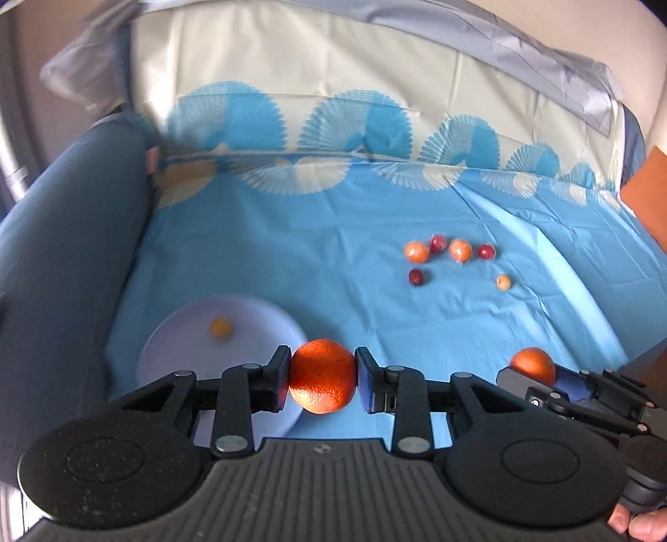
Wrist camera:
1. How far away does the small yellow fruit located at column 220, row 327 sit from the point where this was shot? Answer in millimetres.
The depth of the small yellow fruit located at column 220, row 327 is 355 millimetres.
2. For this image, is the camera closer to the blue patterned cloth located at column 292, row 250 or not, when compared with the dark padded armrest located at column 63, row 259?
Nope.
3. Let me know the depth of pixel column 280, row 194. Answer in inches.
From the viewpoint of this photo, pixel column 280, row 194 is 22.9 inches away.
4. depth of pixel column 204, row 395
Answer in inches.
The z-distance from the camera to pixel column 204, row 395 is 3.6 inches.
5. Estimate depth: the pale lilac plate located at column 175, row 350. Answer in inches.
The pale lilac plate located at column 175, row 350 appears at a camera distance of 13.0 inches.
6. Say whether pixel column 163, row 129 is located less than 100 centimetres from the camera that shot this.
Yep.
